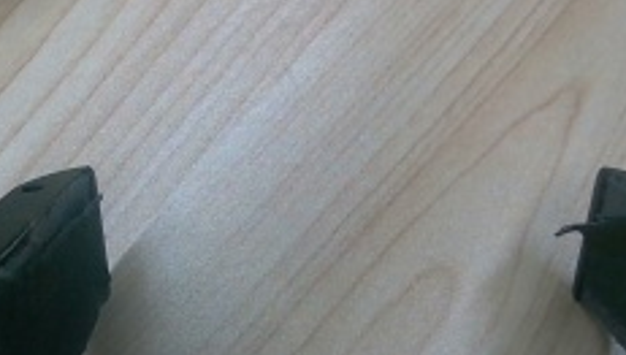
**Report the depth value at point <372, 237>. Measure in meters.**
Approximately 0.10 m.

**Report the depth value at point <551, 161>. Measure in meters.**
Approximately 0.11 m.

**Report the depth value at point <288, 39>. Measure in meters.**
Approximately 0.12 m.

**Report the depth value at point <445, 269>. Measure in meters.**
Approximately 0.10 m.

